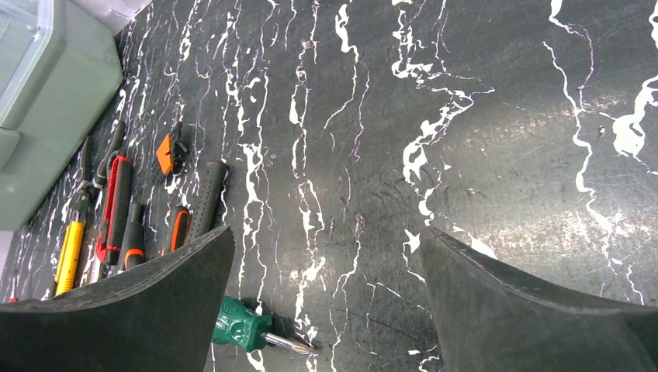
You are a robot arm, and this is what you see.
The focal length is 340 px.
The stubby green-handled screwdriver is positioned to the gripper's left.
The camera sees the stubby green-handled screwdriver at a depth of 9.0 inches.
